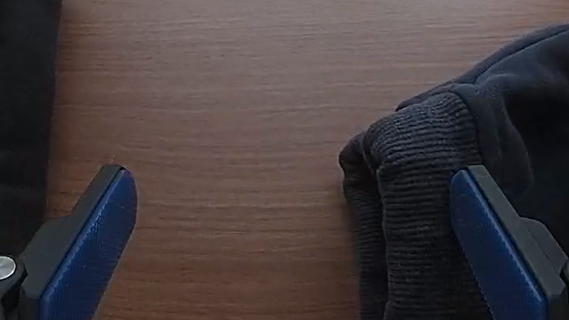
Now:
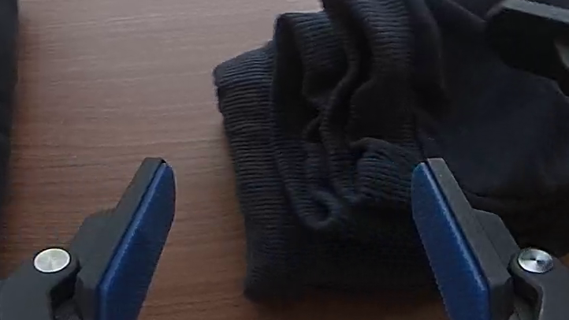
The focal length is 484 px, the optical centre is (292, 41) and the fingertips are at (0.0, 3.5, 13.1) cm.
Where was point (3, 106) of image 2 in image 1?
[30, 149]
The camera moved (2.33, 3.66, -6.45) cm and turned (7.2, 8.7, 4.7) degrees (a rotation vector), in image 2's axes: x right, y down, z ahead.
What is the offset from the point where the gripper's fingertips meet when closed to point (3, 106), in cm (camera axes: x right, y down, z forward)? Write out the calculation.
Match in image 1: (30, 149)
Lens distortion: large, but it has little effect on this depth
With the camera's turn undone = (30, 149) rotated by (-7.2, -8.7, -4.7) degrees = (-74, 258)
Parallax in y = 258 - 106 = 152 px
Pixels from centre = 258 - 41 = 217 px
Depth = (focal length * move down - pixels from centre * move ahead) / parallax = (484 * 3.66 - 217 * (-6.45)) / 152 = (1771.44 - (-1399.65)) / 152 = 3171.09 / 152 = 20.9 cm
Right of the camera ≈ -14.4 cm
Down from the camera ≈ 3.3 cm
From the fingertips = (right, down, depth) - fingertips = (-14.4, 3.3, 20.9) - (0.0, 3.5, 13.1) = (-14.4, -0.2, 7.8) cm
If I closed now, would that point be between the fingertips? no
